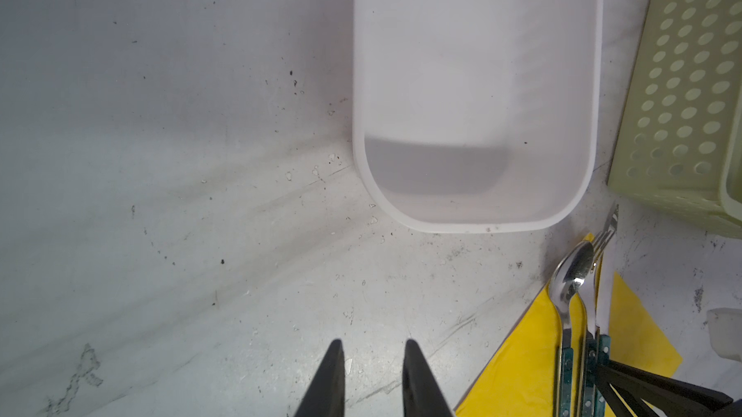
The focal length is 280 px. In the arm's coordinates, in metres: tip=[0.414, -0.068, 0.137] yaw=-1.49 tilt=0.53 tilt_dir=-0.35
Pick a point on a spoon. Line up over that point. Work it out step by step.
Spoon: at (574, 268)
Spot straight below the gripper: (336, 274)
Error right in the picture ≈ 0.205 m
Error up in the picture ≈ -0.005 m (measured in the arm's xy plane; from this camera angle, the point appears above the landing spot)
Picture right, in the arm's axes = (cos(yaw), sin(yaw)) = (cos(-1.49), sin(-1.49)) = (0.081, -0.997)
Picture up, in the arm's axes = (-sin(yaw), cos(yaw)) = (0.997, 0.081)
Move = error right * picture right + error up * picture up = 0.205 * (0.081, -0.997) + (-0.005) * (0.997, 0.081) = (0.012, -0.205) m
New position = tip + move = (0.414, -0.068) + (0.012, -0.205) = (0.426, -0.273) m
Length of the move = sqrt(0.012^2 + (-0.205)^2) = 0.205 m
Lined up before the move (within 0.02 m)? 0.205 >= 0.02, so no
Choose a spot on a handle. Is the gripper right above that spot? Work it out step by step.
Handle: at (604, 340)
Spot straight below the gripper: (336, 274)
Error right in the picture ≈ 0.262 m
Error up in the picture ≈ -0.076 m
Picture right, in the arm's axes = (cos(yaw), sin(yaw)) = (cos(-1.49), sin(-1.49)) = (0.081, -0.997)
Picture up, in the arm's axes = (-sin(yaw), cos(yaw)) = (0.997, 0.081)
Move = error right * picture right + error up * picture up = 0.262 * (0.081, -0.997) + (-0.076) * (0.997, 0.081) = (-0.055, -0.267) m
New position = tip + move = (0.414, -0.068) + (-0.055, -0.267) = (0.359, -0.335) m
Length of the move = sqrt((-0.055)^2 + (-0.267)^2) = 0.273 m
Lined up (within 0.02 m)? 0.273 >= 0.02, so no
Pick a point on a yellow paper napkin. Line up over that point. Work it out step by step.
Yellow paper napkin: at (505, 410)
Spot straight below the gripper: (336, 274)
Error right in the picture ≈ 0.154 m
Error up in the picture ≈ -0.127 m
Picture right, in the arm's axes = (cos(yaw), sin(yaw)) = (cos(-1.49), sin(-1.49)) = (0.081, -0.997)
Picture up, in the arm's axes = (-sin(yaw), cos(yaw)) = (0.997, 0.081)
Move = error right * picture right + error up * picture up = 0.154 * (0.081, -0.997) + (-0.127) * (0.997, 0.081) = (-0.114, -0.164) m
New position = tip + move = (0.414, -0.068) + (-0.114, -0.164) = (0.300, -0.232) m
Length of the move = sqrt((-0.114)^2 + (-0.164)^2) = 0.200 m
Lined up before the move (within 0.02 m)? 0.200 >= 0.02, so no
